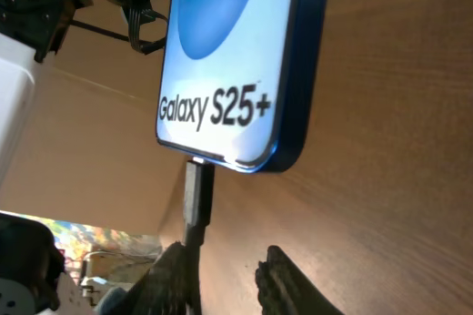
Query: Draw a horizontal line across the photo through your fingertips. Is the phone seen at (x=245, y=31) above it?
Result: yes
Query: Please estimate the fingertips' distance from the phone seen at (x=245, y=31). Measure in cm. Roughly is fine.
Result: 7 cm
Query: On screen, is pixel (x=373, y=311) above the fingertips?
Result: no
